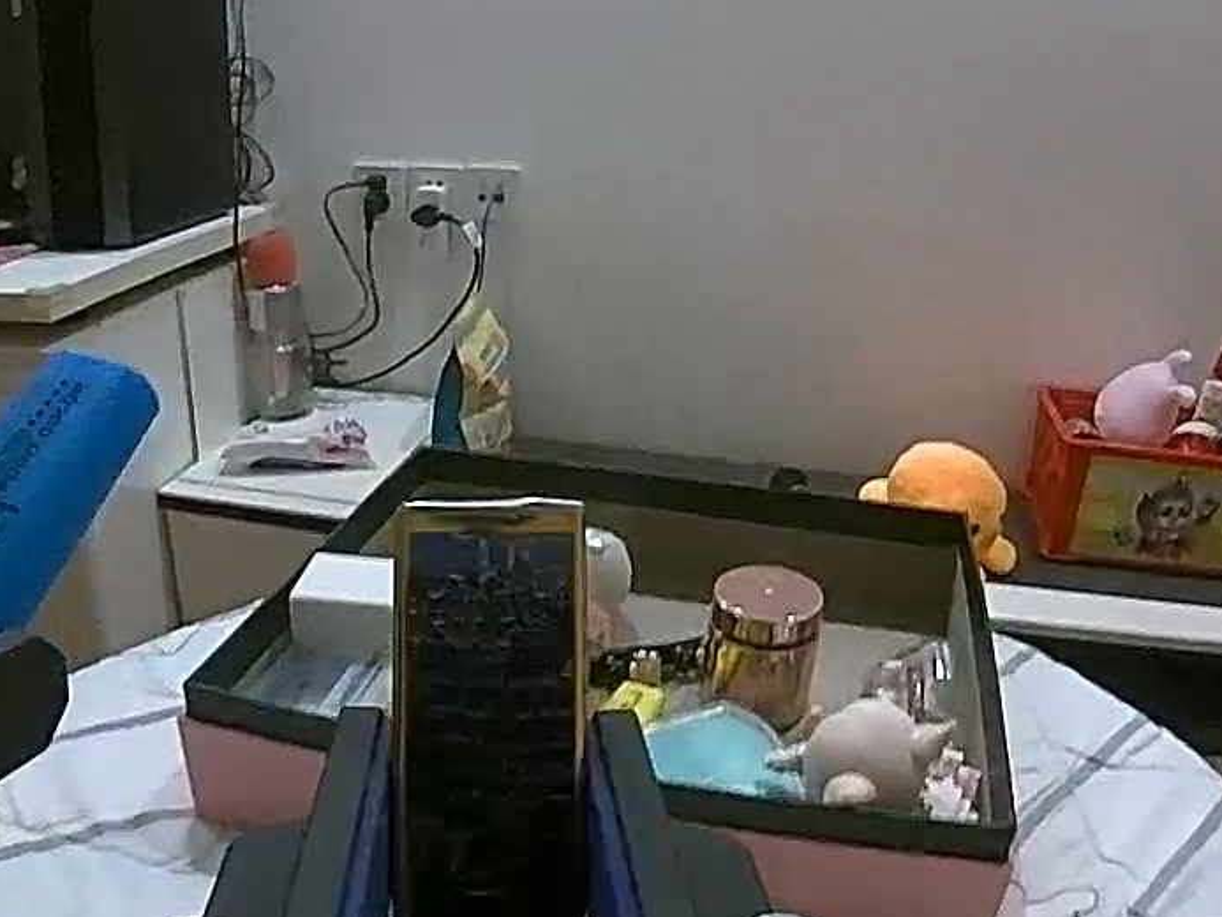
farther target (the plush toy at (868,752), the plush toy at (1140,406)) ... the plush toy at (1140,406)
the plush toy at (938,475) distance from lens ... 113.5 cm
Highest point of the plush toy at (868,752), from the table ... 6.6 cm
